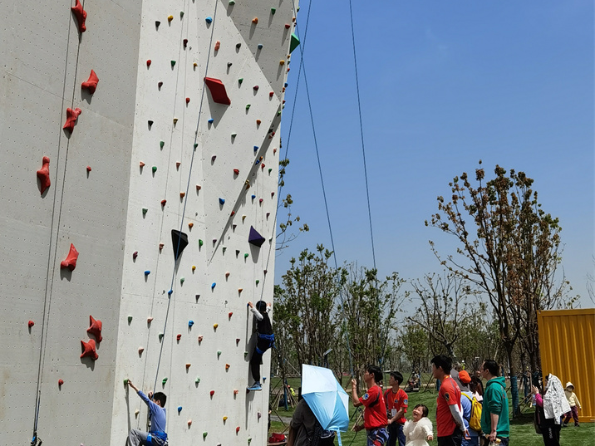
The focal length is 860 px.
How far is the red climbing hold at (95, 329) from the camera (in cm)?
1038.3
